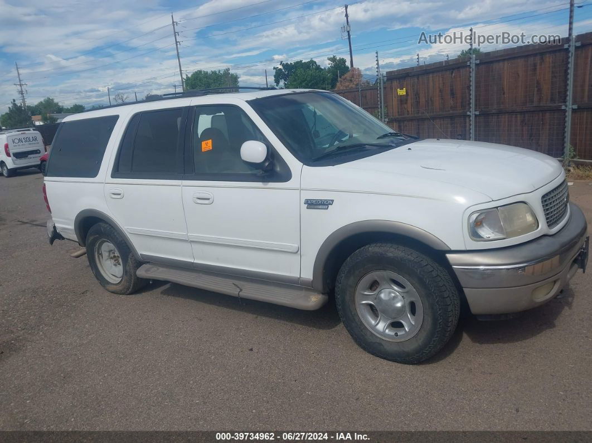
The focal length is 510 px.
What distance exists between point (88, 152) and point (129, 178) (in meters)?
0.85

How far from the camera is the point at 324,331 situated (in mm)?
4352

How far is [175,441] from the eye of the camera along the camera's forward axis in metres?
3.13

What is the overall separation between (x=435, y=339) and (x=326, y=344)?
0.97 meters

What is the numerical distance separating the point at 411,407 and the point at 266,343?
4.69 ft

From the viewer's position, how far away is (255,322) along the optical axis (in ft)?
15.4

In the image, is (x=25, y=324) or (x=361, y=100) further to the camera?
(x=361, y=100)

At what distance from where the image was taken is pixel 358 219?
3580 mm

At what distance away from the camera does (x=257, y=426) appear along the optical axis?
3.19 meters

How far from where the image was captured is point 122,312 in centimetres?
527

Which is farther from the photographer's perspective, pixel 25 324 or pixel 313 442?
pixel 25 324

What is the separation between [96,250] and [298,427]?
3.65m

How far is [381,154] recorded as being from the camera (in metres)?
4.12

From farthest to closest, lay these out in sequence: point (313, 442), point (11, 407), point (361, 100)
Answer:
point (361, 100) → point (11, 407) → point (313, 442)

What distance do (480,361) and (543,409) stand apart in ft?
2.03

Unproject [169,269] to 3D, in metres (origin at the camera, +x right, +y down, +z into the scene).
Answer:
(-1.26, 0.48, 5.12)

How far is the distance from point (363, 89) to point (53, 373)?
14.2 meters

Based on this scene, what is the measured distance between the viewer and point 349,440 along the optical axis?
299 centimetres

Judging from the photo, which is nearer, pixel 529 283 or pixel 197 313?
pixel 529 283

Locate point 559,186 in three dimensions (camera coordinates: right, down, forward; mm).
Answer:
(1947, -256, 3801)

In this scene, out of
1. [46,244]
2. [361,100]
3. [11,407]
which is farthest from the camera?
[361,100]

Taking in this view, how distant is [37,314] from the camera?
545cm

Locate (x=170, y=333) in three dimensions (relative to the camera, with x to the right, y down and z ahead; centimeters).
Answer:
(-114, 102, 466)
